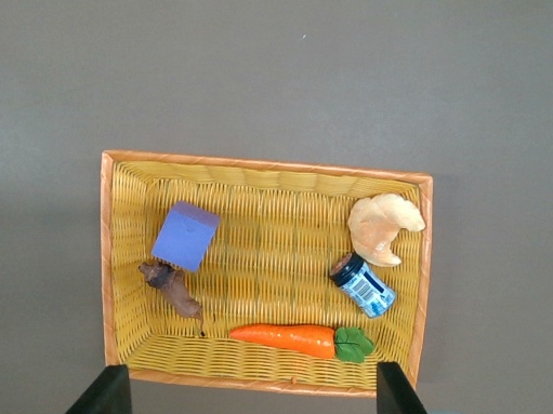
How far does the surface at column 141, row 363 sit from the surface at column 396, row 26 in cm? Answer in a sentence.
The segment joining the surface at column 396, row 26 and the surface at column 141, row 363 has a length of 54 cm.
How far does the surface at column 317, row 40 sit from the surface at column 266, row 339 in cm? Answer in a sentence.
The segment joining the surface at column 266, row 339 and the surface at column 317, row 40 has a length of 40 cm.
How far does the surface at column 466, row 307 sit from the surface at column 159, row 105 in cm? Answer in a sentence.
The segment joining the surface at column 159, row 105 and the surface at column 466, row 307 has a length of 50 cm.
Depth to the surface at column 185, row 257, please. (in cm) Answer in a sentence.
The photo places the surface at column 185, row 257 at a depth of 51 cm.
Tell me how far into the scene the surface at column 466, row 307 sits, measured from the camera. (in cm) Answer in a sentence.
The camera sees the surface at column 466, row 307 at a depth of 57 cm.
